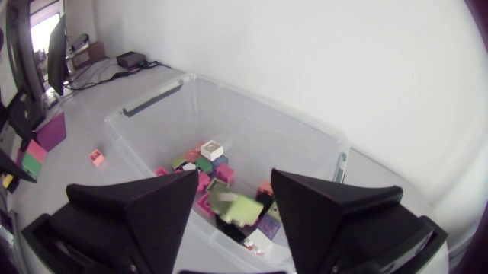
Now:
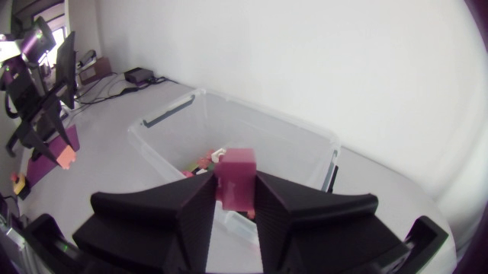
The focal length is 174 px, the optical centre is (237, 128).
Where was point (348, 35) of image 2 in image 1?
[357, 25]
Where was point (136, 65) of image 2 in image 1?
[130, 49]
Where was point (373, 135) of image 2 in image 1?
[376, 134]
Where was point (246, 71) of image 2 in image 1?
[243, 56]
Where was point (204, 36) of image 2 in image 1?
[200, 19]
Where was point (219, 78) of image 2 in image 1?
[214, 64]
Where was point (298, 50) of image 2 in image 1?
[301, 37]
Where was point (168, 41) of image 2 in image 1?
[163, 24]
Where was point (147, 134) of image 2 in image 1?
[127, 124]
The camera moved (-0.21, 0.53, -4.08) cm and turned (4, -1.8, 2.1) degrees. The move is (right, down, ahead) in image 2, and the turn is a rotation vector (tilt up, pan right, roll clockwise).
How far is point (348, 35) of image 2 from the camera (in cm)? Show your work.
Match in image 1: (357, 25)
Lens distortion: too large to triangulate
Depth by eye ≈ 31.9 cm
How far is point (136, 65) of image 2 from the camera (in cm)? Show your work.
Match in image 1: (130, 49)
Lens distortion: too large to triangulate
Depth by eye ≈ 106.6 cm
